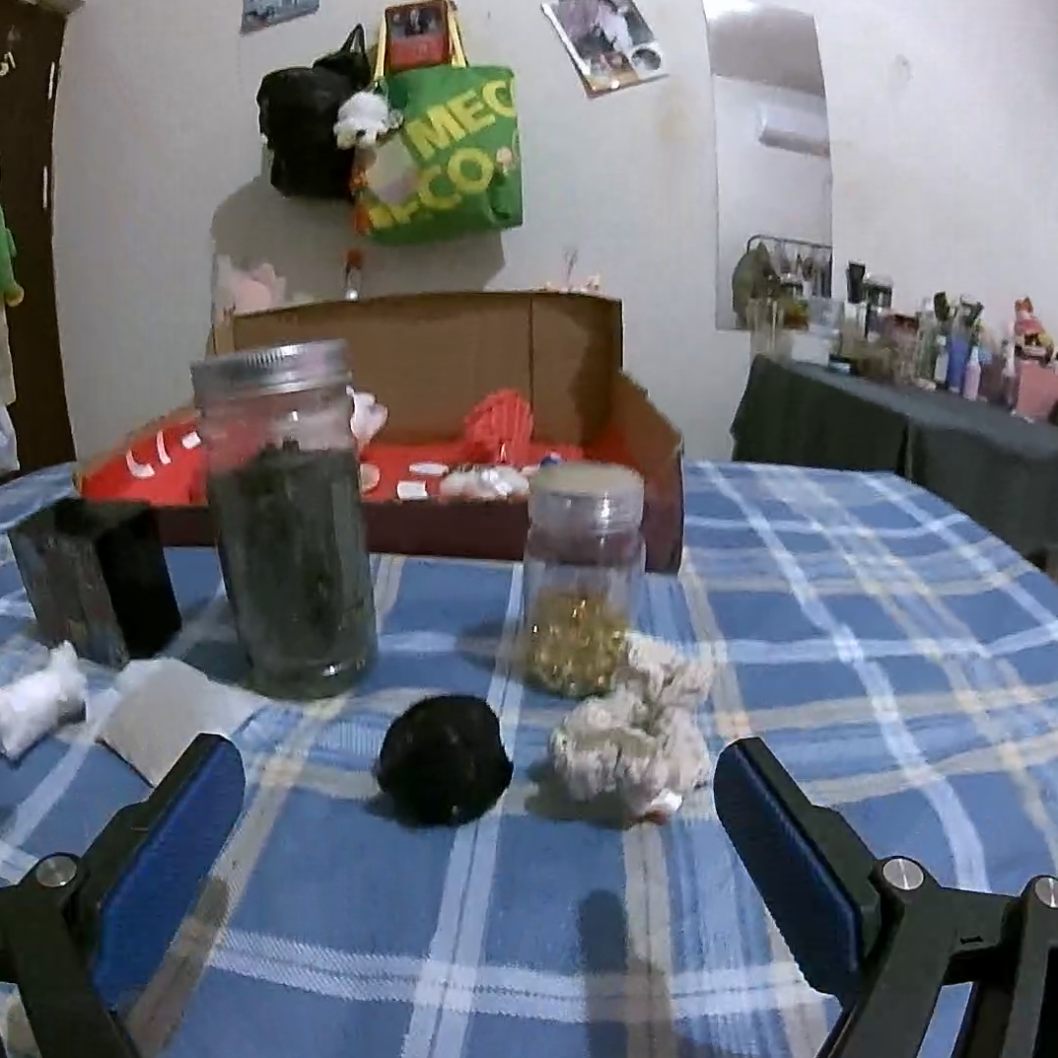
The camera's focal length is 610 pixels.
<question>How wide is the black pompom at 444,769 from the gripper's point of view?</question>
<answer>approximately 0.037 m</answer>
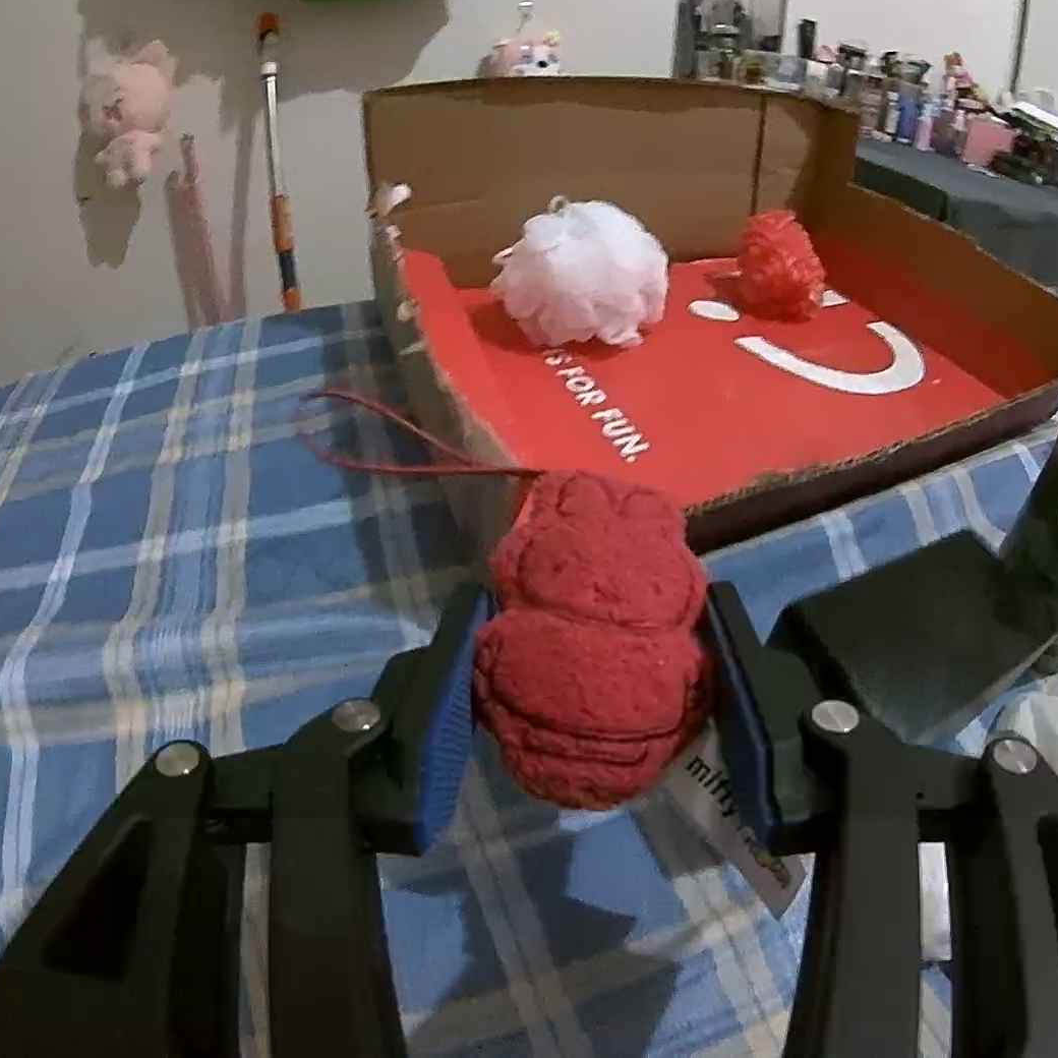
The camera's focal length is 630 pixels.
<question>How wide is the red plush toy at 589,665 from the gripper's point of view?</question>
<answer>approximately 0.037 m</answer>
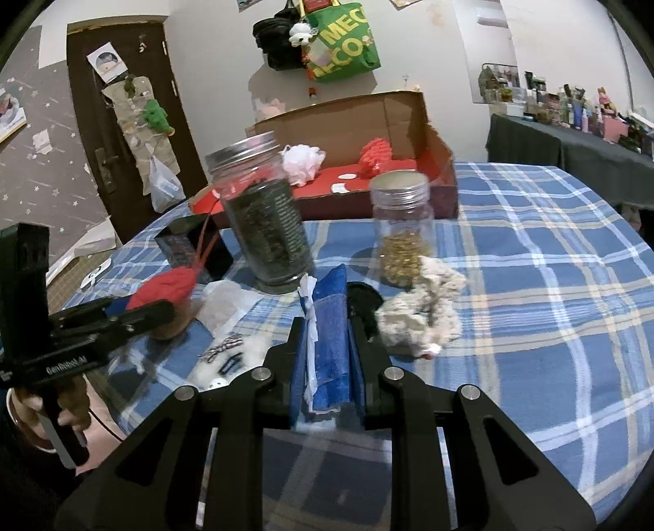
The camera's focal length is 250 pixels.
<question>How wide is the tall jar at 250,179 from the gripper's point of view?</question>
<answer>approximately 0.053 m</answer>
